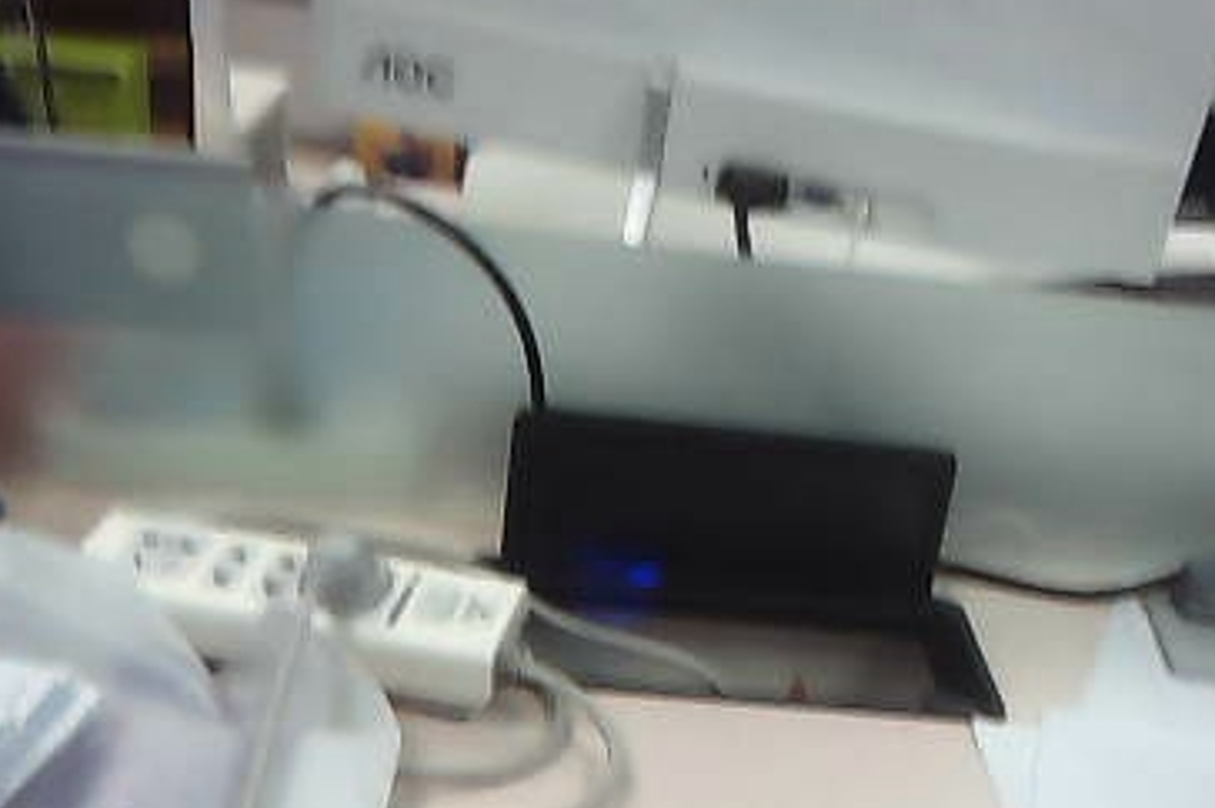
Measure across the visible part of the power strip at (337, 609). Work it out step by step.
True size ≈ 17.4 cm
Opposite edges: (97, 560), (506, 645)
Size in the image = √((506 - 97)² + (645 - 560)²) = 418 px
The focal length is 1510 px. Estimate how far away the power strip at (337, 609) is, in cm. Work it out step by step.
Distance = focal length · true size / size in the image = 1510 · 17.4 / 418 = 62.9 cm
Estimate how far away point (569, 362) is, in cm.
76.7
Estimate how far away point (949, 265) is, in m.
0.907
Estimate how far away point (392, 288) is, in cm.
74.8
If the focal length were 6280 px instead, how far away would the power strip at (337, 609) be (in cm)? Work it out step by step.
Distance = focal length · true size / size in the image = 6280 · 17.4 / 418 = 261.4 cm
